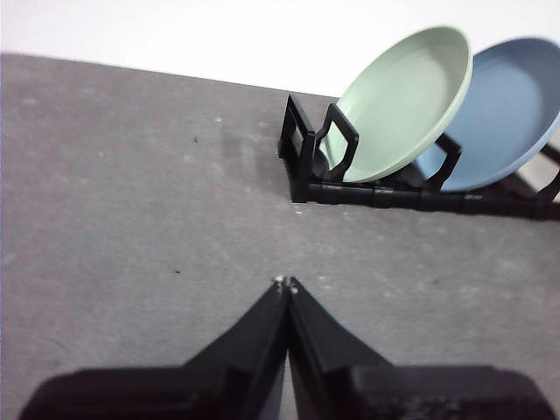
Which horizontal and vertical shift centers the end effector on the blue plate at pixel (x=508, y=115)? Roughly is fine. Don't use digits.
Twenty-five centimetres to the right and one centimetre up.
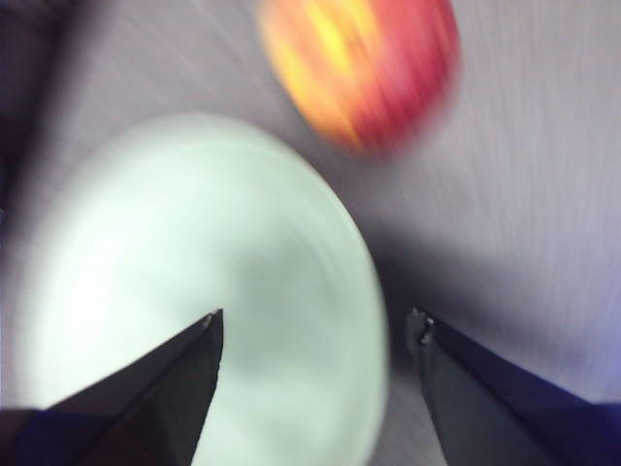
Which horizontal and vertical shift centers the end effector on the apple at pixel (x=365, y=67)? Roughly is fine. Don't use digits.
Two centimetres to the right and seven centimetres up.
